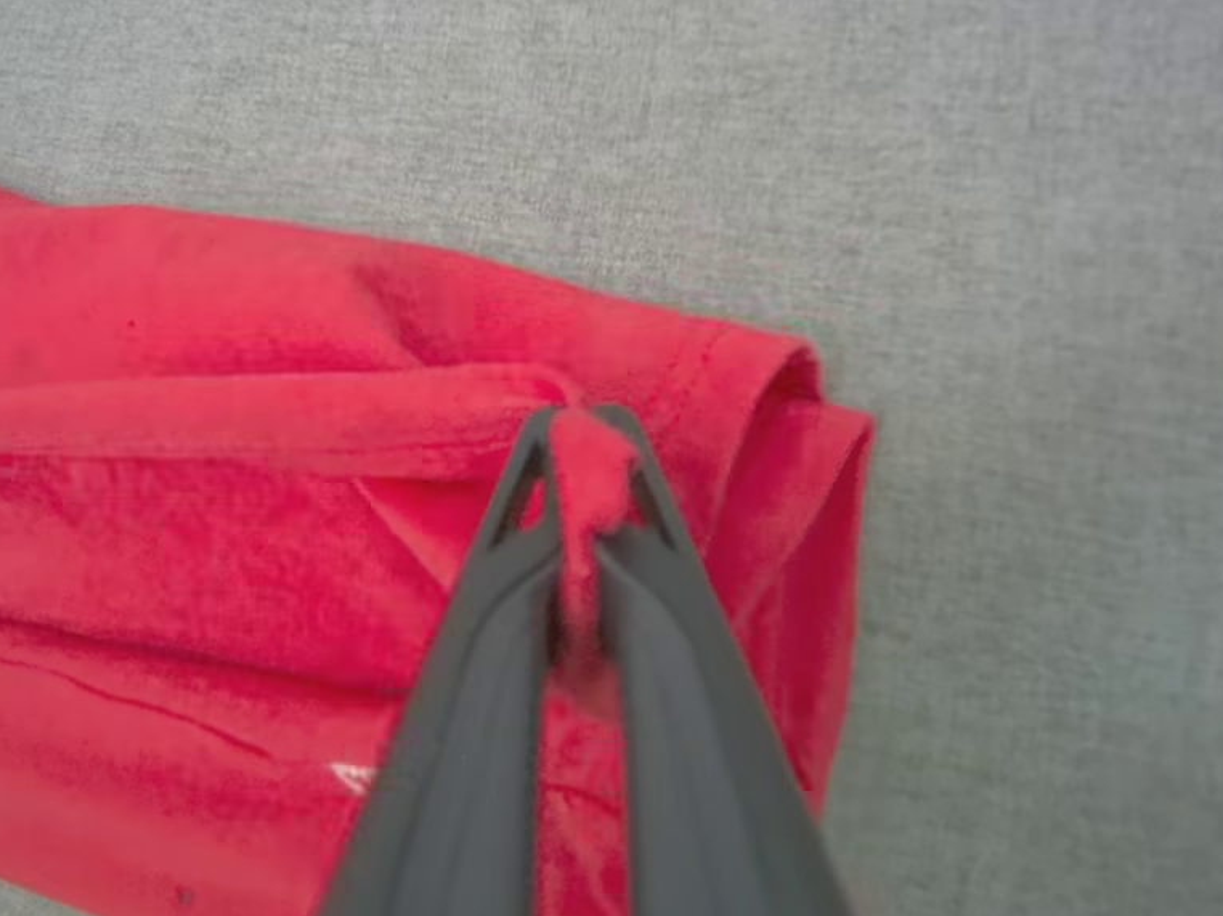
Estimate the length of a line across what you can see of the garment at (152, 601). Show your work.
True span ≈ 15.4 cm
Endpoints: (88, 909), (232, 218)
Apparent span = √((232 − 88)² + (909 − 218)²) = 706 px
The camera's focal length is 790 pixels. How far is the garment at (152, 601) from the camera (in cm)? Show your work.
Distance from the camera = focal length × true span ÷ apparent span = 790 × 15.4 ÷ 706 = 17.2 cm
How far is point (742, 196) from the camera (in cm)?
15.7
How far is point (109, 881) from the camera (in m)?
0.16
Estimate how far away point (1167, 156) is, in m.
0.14
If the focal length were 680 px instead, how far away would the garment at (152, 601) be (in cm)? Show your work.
Distance from the camera = focal length × true span ÷ apparent span = 680 × 15.4 ÷ 706 = 14.8 cm
